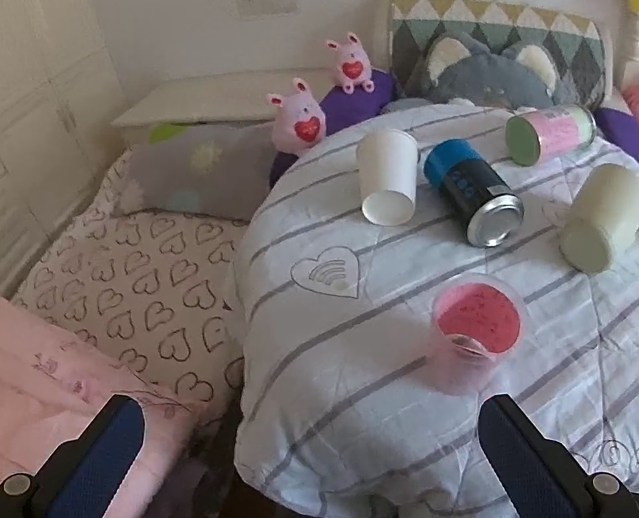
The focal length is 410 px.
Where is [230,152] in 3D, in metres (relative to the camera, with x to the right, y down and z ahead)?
(-0.255, -0.311, 1.128)

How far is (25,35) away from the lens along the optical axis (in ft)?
3.95

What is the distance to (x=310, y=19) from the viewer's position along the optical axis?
1.32 meters

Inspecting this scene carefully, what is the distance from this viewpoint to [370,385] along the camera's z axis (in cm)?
28.7

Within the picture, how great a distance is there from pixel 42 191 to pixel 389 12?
159.0 centimetres

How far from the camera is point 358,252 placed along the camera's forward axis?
385 millimetres

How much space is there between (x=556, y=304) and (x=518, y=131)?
0.24m

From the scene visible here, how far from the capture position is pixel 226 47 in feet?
4.96

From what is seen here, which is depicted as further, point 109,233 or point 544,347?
point 109,233

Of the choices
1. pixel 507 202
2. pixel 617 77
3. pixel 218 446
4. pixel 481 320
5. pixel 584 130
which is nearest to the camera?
pixel 481 320

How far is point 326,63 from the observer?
4.709 ft

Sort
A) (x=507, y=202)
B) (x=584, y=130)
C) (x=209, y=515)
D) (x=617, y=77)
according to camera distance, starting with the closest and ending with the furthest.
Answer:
1. (x=507, y=202)
2. (x=584, y=130)
3. (x=209, y=515)
4. (x=617, y=77)

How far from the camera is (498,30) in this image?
95.0cm

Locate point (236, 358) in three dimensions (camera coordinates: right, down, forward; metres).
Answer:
(-0.173, 0.209, 0.819)

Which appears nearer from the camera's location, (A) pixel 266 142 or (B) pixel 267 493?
(B) pixel 267 493

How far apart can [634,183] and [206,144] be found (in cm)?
111.9

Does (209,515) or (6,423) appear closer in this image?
(6,423)

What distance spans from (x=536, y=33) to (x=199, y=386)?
4.188 feet

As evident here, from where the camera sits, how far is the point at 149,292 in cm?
98.8

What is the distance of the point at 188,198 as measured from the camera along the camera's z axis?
117.0cm

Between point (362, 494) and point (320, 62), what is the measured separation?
1.48 meters

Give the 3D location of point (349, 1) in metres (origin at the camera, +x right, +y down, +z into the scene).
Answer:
(0.109, -0.911, 1.217)

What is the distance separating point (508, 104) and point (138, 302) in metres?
1.09
